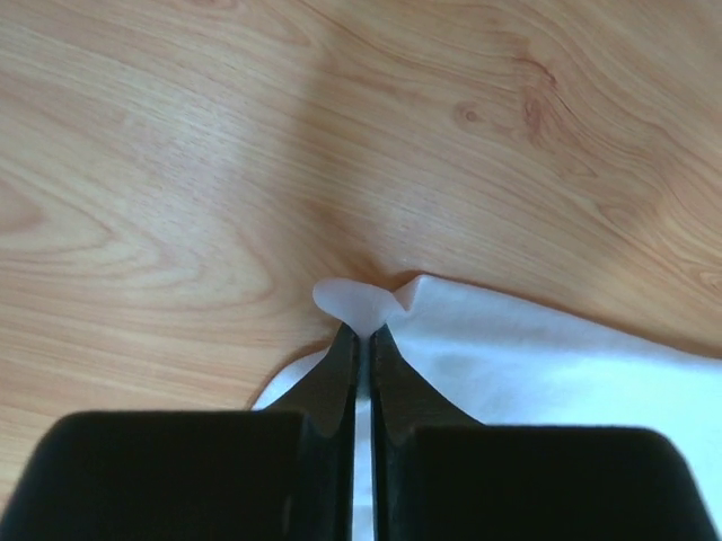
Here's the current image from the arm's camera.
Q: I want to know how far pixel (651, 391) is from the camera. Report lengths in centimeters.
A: Its depth is about 18.3 cm.
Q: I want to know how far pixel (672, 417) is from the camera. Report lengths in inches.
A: The depth is 7.6 in.
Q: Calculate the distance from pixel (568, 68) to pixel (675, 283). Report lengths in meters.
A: About 0.093 m.
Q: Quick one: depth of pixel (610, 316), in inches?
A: Roughly 6.5 in from the viewpoint.
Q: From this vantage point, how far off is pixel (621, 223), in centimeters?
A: 14.8 cm.
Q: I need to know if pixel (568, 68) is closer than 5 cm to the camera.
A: no
